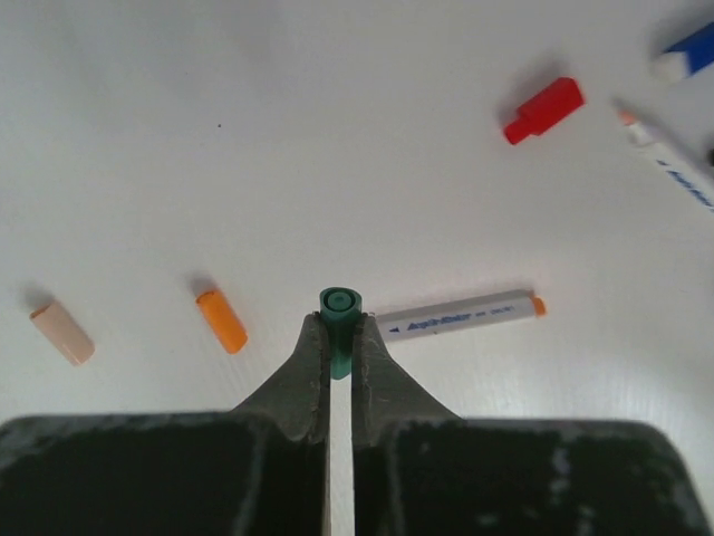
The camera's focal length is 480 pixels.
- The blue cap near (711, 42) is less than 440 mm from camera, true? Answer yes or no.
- Yes
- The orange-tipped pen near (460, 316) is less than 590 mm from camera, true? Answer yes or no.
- Yes
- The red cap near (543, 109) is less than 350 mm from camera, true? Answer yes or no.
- Yes
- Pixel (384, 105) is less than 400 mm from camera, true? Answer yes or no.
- Yes
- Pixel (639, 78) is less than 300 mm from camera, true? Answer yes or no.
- Yes
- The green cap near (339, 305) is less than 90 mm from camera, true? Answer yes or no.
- No
